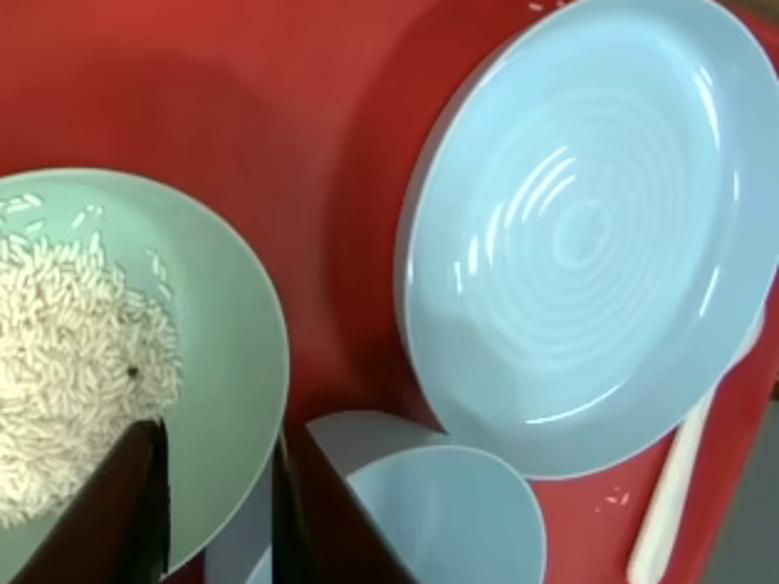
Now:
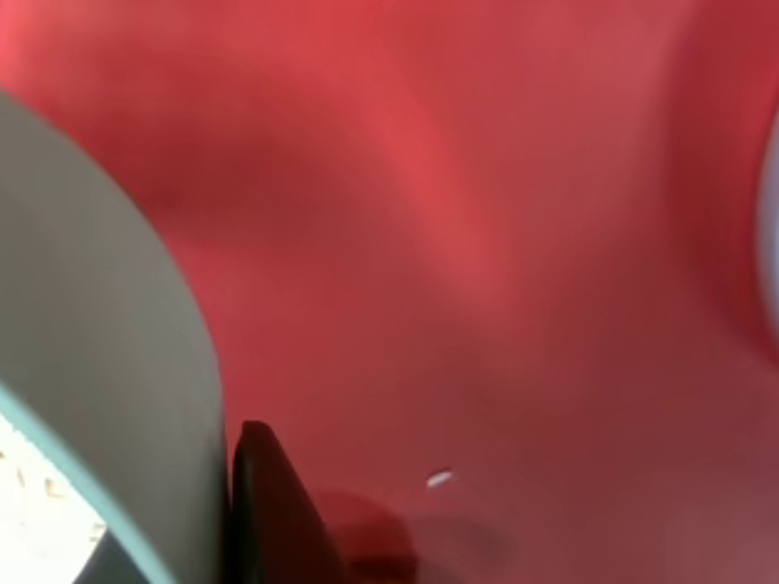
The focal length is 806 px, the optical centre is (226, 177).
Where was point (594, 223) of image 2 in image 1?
[312, 279]
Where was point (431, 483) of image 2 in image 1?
hidden
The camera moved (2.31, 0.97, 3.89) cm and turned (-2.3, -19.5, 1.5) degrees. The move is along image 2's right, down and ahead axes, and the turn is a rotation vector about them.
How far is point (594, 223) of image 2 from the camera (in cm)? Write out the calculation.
In image 1: (312, 279)
Lens distortion: small
Without the rotation = (312, 279) rotated by (2.3, 19.5, -1.5) degrees = (614, 248)
Shift in y = 248 - 223 = 25 px
Pixels from centre = 248 - 177 = 71 px
Depth = (focal length * move down - pixels from centre * move ahead) / shift = (806 * 0.97 - 71 * 3.89) / 25 = (781.82 - 276.19) / 25 = 505.63 / 25 = 20.2 cm
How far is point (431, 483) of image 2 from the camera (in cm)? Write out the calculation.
In image 1: hidden, so can't triangulate
Depth by eye ≈ 22.3 cm
